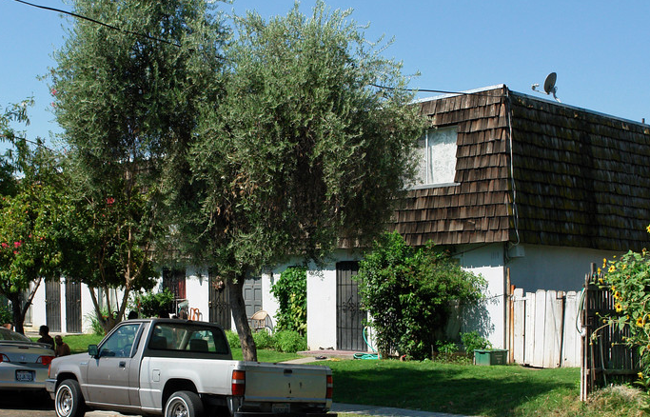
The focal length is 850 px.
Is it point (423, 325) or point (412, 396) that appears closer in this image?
point (412, 396)

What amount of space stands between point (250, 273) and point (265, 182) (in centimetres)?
231

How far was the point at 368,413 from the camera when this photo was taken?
1327 cm

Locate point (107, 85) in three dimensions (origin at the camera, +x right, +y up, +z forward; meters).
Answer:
(-3.40, 1.92, 13.20)

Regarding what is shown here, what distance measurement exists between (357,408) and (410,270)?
619cm

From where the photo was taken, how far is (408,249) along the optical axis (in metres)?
20.1

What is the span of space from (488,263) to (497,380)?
4.62 meters

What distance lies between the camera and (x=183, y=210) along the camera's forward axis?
13630mm

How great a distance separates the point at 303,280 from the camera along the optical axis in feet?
75.4

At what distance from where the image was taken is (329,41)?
12725 millimetres

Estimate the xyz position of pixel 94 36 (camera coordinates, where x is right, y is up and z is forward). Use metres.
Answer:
(-3.56, 2.65, 13.14)

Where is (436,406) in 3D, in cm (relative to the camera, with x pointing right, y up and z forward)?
(183, -325, 1386)

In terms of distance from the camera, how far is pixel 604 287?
1308 centimetres

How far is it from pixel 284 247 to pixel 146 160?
2916 millimetres

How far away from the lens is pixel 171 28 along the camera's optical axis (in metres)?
13.9

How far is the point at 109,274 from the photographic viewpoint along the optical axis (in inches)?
674

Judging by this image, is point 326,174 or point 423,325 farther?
point 423,325

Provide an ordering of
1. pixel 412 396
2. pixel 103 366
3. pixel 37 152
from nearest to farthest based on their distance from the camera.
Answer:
pixel 103 366, pixel 412 396, pixel 37 152

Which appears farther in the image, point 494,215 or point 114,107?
point 494,215

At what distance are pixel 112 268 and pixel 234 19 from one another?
601 centimetres

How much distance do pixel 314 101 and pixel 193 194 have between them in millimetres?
2815

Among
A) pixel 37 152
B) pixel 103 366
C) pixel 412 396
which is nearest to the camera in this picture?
pixel 103 366

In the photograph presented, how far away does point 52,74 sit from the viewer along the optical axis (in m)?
13.9
